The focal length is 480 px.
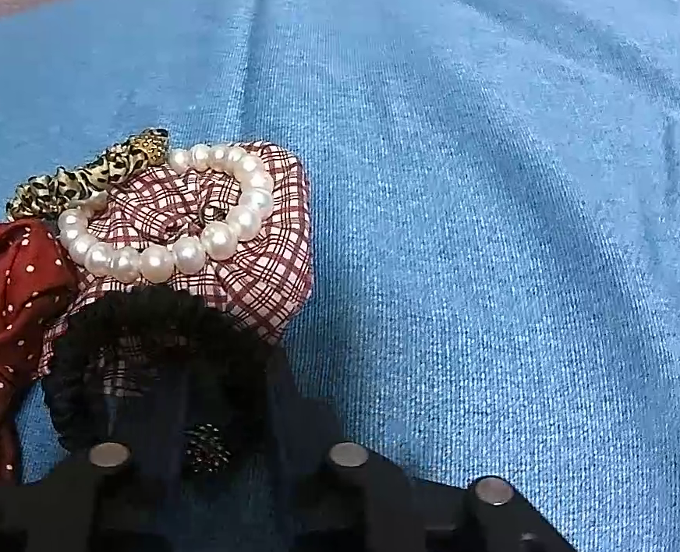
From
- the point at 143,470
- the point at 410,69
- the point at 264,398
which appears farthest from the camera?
the point at 410,69

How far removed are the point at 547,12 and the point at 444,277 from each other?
0.612 feet

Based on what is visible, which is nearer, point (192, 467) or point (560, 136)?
point (192, 467)

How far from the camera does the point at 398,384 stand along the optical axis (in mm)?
123

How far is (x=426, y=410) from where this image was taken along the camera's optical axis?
0.391ft

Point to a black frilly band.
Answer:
(150, 347)

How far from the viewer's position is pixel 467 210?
0.152 m

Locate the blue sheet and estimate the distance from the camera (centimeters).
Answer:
(501, 245), 14.5 centimeters

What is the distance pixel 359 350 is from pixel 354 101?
0.105 meters

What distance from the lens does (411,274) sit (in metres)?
0.141

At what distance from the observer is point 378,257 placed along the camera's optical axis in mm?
145

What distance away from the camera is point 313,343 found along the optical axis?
13.1 cm

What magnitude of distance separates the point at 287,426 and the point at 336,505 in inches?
0.83

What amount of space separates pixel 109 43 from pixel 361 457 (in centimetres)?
26.5

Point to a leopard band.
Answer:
(89,175)

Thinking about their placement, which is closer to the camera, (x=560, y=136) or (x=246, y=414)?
(x=246, y=414)

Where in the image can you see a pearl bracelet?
[167, 255]

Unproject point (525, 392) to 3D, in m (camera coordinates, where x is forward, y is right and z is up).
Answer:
(0.120, 0.051, -0.031)

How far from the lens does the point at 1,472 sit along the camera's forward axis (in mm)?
100

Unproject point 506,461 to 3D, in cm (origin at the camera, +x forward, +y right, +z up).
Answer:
(11.1, 4.4, -4.7)

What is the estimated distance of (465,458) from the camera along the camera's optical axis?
0.367 feet

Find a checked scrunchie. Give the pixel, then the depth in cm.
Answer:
(268, 262), 12.6 cm
